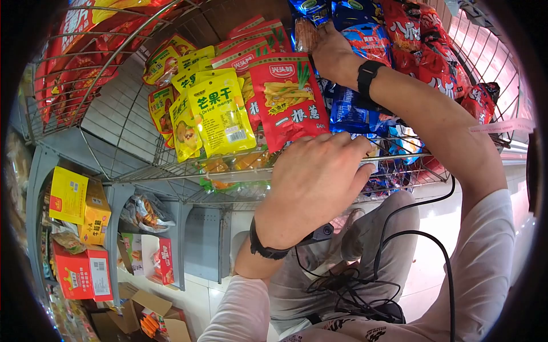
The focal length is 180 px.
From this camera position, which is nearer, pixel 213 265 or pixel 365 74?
pixel 365 74

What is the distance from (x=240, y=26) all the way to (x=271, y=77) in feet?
0.728

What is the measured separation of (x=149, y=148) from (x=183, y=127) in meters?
0.219

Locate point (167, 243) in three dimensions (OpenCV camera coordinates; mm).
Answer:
(-435, 294, 588)

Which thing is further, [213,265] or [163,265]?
[213,265]

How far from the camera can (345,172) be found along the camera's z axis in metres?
0.159

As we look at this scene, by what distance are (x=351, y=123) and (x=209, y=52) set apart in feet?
1.368

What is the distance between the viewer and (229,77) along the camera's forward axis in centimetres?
32.6

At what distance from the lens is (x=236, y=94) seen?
336mm

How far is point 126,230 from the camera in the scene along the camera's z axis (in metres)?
0.686

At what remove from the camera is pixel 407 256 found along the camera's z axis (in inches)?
12.15

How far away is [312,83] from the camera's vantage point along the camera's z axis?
34.2cm

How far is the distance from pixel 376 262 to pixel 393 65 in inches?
14.66

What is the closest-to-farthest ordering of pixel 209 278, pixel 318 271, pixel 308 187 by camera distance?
1. pixel 308 187
2. pixel 318 271
3. pixel 209 278

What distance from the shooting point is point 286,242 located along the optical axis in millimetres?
165

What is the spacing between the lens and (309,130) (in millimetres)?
311

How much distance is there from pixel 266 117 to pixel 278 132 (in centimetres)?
3.9

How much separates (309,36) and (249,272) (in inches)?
21.78

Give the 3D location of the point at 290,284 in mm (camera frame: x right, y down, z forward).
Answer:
(49, 308, 411)

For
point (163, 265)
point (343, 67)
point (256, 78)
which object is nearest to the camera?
point (343, 67)

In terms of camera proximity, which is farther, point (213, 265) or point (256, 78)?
point (213, 265)

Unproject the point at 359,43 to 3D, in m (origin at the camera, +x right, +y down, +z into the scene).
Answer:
(0.157, -0.234, 0.224)

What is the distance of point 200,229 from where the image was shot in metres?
0.950
